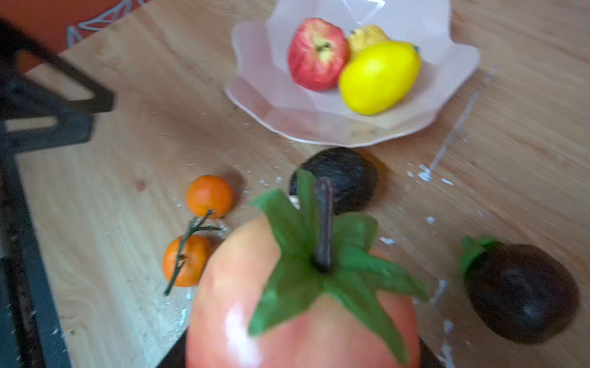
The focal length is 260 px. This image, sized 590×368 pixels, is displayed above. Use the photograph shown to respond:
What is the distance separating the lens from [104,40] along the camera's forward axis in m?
0.453

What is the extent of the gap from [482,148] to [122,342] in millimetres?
386

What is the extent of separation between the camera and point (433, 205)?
252 millimetres

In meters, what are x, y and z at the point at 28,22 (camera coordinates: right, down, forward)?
(-0.465, -0.264, 0.446)

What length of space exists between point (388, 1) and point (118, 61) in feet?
1.386

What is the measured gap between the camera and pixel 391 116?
273mm

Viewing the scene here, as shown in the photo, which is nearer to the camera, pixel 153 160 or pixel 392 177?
pixel 392 177

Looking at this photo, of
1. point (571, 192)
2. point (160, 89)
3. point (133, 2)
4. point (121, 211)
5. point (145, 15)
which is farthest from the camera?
point (133, 2)

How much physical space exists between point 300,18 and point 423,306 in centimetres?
34.7

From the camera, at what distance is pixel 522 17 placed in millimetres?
337

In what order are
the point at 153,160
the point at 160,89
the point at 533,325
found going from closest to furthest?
the point at 533,325 < the point at 153,160 < the point at 160,89

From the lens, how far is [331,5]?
344mm

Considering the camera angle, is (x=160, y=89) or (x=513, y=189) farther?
(x=160, y=89)

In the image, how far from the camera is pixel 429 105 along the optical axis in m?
0.249

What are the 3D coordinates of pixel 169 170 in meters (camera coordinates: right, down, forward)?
(-0.150, -0.016, 0.315)

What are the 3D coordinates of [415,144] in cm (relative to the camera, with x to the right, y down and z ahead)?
(13.1, -4.1, 28.2)

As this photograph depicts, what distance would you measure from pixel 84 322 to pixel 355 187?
275 millimetres

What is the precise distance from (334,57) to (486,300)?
0.778 ft

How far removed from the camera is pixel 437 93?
0.824 ft

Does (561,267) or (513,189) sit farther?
(513,189)

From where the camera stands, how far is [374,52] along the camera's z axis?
24.6 centimetres

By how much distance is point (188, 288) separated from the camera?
254 millimetres

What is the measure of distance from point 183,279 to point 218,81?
0.831 feet
